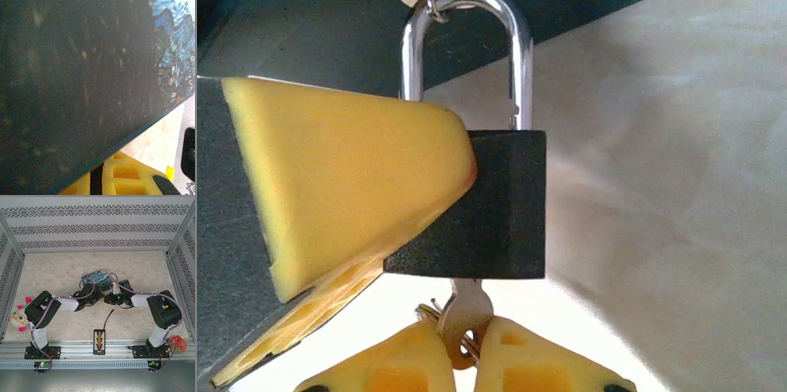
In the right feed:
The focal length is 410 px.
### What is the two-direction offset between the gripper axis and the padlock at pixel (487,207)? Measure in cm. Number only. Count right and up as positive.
(0.5, 3.7)

